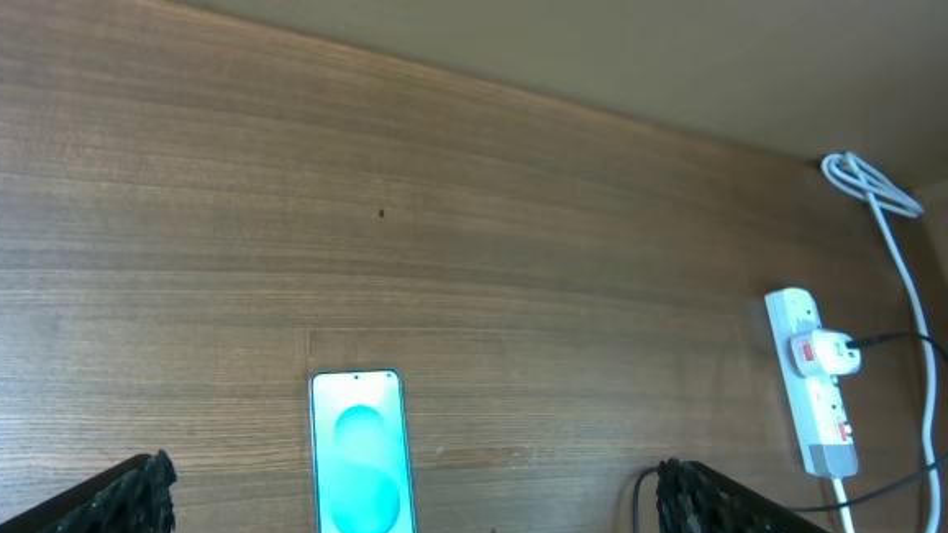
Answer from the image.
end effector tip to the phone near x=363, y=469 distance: 0.301 m
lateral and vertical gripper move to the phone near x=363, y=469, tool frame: left by 0.043 m; down by 0.206 m
